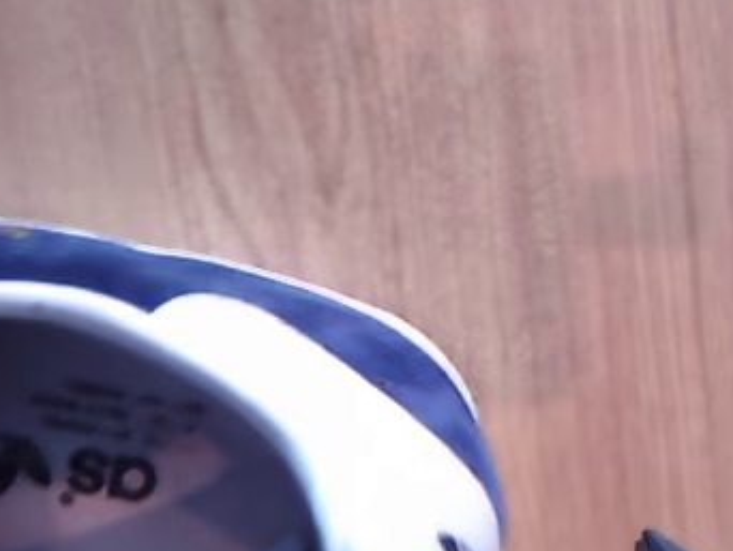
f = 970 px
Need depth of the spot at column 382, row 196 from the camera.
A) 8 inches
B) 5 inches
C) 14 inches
A) 8 inches
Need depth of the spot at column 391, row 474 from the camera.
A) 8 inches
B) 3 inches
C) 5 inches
C) 5 inches
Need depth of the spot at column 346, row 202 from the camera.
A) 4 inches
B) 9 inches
B) 9 inches
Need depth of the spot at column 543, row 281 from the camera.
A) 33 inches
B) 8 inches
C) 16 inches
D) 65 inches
B) 8 inches
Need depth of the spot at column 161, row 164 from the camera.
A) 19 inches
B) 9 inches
B) 9 inches
